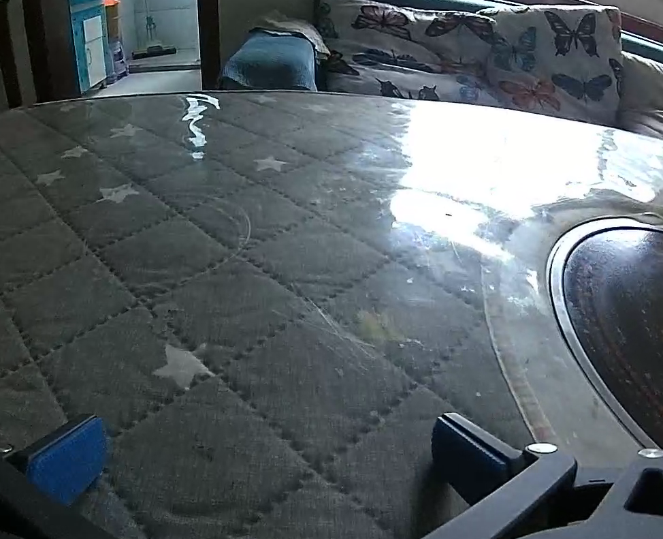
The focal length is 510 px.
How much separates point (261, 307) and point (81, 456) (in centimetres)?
11.0

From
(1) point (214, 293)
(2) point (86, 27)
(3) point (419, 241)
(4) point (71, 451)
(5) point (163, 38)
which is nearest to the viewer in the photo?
(4) point (71, 451)

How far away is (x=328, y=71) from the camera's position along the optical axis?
1.509 m

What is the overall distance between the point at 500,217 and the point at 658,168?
0.870 feet

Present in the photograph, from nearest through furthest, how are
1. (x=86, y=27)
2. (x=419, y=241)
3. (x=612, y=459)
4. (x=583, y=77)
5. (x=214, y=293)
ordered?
(x=612, y=459) < (x=214, y=293) < (x=419, y=241) < (x=583, y=77) < (x=86, y=27)

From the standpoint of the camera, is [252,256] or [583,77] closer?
[252,256]

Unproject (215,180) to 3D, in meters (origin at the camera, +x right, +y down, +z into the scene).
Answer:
(-0.072, -0.056, 0.308)

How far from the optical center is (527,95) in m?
1.586

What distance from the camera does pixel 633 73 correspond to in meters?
1.584

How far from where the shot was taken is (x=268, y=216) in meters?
0.273

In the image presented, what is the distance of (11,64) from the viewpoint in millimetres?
1742

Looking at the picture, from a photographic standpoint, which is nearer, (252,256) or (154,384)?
(154,384)

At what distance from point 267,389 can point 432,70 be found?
1.587 metres

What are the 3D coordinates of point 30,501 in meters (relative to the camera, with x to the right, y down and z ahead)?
(-0.050, 0.039, 0.067)

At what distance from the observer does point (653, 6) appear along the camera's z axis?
2.054m

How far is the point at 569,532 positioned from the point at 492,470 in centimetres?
4.2

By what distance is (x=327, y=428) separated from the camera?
0.532 feet

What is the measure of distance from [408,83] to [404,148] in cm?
123.7

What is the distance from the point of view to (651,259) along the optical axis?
0.275 m

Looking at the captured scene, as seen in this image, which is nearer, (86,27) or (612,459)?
(612,459)

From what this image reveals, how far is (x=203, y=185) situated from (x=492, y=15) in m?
1.618

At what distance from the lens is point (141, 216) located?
0.267m

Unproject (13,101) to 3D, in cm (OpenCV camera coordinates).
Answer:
(-139.0, -78.1, 183.6)
